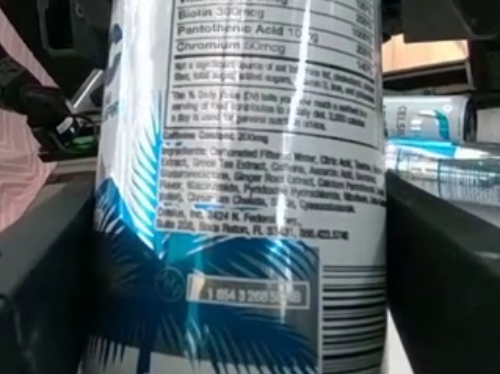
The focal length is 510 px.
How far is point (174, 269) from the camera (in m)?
0.08
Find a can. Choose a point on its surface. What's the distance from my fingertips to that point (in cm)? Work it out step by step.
Where the fingertips would meet: at (229, 207), depth: about 10.9 cm
Can: at (240, 313), depth: about 7.3 cm
Forward = object depth - fingertip depth = 7.3 - 10.9 = -3.6 cm
Right of the fingertips: about -0.2 cm
Down from the fingertips: about 1.0 cm
Total distance = sqrt(forward^2 + right^2 + down^2) = sqrt((-3.6)^2 + (-0.2)^2 + 1.0^2) = 3.7 cm
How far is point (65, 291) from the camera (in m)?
0.08
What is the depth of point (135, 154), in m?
0.08
